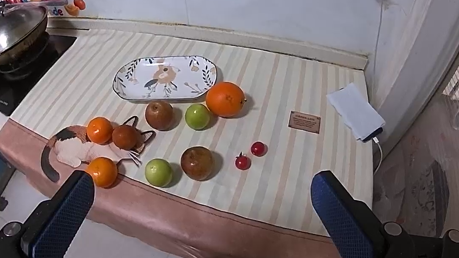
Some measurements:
> To slide the brown fruit near column 158, row 113 away from the centre of the photo, which side of it should you push on, left or right?
Right.
> If this photo were printed on thin paper, held up to a light and viewed from the back, on which side would the brown fruit near column 158, row 113 be: left or right?
Right.
> If a printed copy of the photo were rotated by 180 degrees once, where would the white oval plate near column 151, row 78 be, right or left?
Right.
